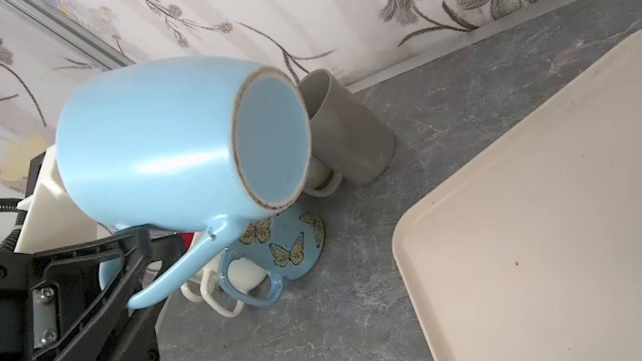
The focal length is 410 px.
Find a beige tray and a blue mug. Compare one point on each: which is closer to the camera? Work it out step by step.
Beige tray: at (621, 262), depth ≈ 26.1 cm
Blue mug: at (184, 138), depth ≈ 15.4 cm
Comparison: 15.4 < 26.1
Answer: blue mug
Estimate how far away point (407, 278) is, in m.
0.37
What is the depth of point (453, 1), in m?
0.47
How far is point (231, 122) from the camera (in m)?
0.15
